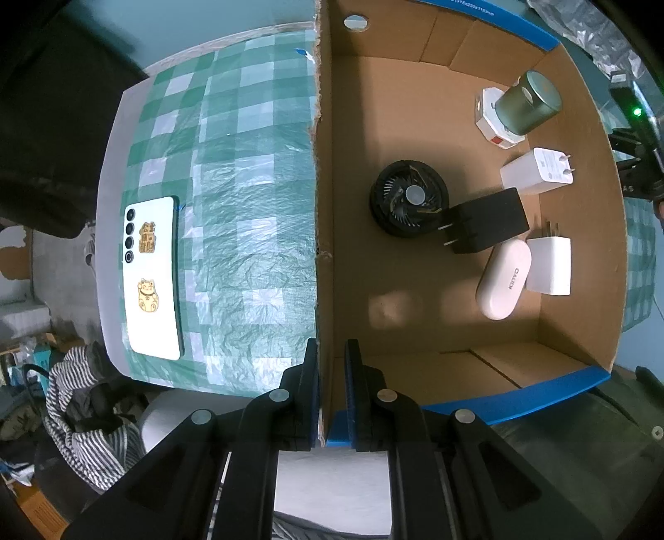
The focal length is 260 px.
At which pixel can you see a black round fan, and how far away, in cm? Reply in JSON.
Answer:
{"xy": [409, 204], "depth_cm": 16.6}

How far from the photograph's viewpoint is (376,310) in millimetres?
201

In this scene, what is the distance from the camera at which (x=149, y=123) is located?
0.196 meters

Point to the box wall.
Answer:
(326, 207)

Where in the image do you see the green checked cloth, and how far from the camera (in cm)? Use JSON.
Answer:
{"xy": [248, 207], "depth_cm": 20.1}

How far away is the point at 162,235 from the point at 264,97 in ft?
0.537

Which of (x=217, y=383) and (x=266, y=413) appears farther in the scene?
(x=217, y=383)

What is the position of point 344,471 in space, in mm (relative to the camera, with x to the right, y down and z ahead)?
(33, 439, 462)

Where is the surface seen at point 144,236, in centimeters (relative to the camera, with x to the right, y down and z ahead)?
(-18.2, -4.2, 20.0)

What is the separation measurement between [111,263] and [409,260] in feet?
1.016

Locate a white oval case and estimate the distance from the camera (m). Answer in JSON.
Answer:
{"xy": [502, 278], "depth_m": 0.171}

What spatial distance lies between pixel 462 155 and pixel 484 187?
36mm

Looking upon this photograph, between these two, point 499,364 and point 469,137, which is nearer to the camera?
point 499,364

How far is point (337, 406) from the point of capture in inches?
4.99

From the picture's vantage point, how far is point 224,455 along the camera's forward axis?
6.2cm

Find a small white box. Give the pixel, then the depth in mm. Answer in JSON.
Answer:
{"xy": [490, 124], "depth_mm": 167}

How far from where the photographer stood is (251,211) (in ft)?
0.659

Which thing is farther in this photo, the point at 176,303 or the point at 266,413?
the point at 176,303

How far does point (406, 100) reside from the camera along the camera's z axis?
0.610 feet

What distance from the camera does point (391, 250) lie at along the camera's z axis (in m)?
0.197

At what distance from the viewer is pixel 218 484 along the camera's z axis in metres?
0.054

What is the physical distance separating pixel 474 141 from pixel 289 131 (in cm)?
17.2

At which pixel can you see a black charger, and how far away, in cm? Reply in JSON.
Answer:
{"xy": [488, 226], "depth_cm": 15.4}
